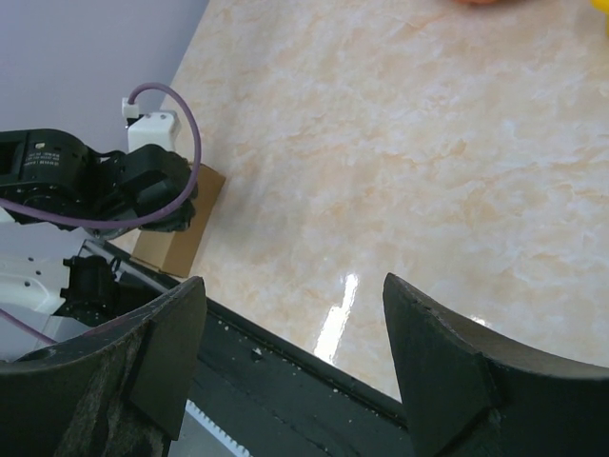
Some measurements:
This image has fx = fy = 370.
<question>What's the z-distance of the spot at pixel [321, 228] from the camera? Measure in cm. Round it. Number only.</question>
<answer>49</answer>
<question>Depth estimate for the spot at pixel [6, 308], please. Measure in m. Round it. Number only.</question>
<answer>0.74</answer>
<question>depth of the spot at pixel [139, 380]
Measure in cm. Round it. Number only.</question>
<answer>8</answer>
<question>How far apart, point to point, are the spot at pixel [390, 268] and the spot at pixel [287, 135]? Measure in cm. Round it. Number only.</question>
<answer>28</answer>
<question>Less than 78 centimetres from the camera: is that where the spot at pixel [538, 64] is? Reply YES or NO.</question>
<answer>YES.</answer>
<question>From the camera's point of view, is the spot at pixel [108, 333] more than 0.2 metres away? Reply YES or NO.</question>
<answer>NO.</answer>
